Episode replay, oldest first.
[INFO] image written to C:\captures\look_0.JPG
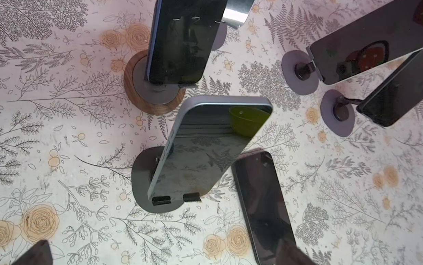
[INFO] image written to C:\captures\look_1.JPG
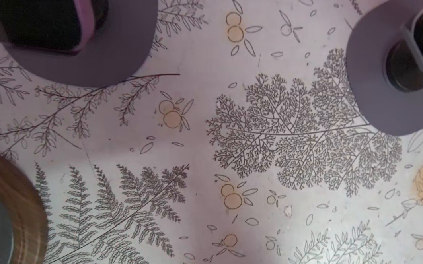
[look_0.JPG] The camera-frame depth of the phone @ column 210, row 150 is 195 millimetres.
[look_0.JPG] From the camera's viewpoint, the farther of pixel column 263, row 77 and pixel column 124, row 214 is pixel column 263, row 77.
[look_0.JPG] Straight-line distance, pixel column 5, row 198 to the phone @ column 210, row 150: 236 millimetres.
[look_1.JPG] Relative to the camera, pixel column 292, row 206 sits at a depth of 167 millimetres.
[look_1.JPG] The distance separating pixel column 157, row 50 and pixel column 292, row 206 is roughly 122 millimetres.
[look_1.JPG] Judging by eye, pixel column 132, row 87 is 167 millimetres from the camera.
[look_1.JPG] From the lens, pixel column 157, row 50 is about 166 millimetres away.
